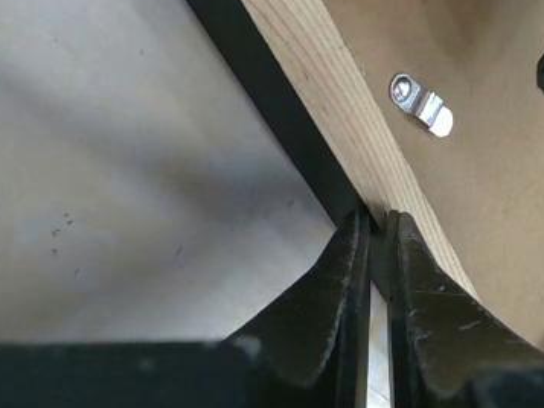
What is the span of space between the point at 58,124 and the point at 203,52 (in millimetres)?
31

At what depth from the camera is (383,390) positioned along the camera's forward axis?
7.6 cm

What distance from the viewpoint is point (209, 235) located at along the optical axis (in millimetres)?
146

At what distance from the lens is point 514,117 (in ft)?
0.603

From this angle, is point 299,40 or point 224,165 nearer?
point 299,40

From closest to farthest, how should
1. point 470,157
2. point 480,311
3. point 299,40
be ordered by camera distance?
point 480,311, point 299,40, point 470,157

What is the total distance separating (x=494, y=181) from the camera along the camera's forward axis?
18.6 cm

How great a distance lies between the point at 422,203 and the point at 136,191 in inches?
2.52

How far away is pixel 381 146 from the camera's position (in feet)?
0.461

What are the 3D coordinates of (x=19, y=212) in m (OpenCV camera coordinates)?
(-0.043, 0.001, 0.124)

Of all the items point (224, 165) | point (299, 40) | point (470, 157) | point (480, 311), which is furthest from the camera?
point (470, 157)

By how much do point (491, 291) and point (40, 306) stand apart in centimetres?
12.8

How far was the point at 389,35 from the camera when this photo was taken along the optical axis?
15.0 cm

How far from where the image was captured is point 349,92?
13.2 centimetres

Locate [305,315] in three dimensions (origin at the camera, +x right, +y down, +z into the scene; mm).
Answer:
(5, 15, 92)

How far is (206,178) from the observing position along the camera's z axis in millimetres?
142

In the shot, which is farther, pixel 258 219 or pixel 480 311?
pixel 258 219

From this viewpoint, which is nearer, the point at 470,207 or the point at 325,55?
the point at 325,55

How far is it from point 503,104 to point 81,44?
0.115 meters

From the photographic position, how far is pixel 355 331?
8.5 cm

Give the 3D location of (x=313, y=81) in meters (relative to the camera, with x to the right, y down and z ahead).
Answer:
(0.008, -0.024, 0.127)

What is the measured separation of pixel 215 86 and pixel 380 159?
3.8 centimetres
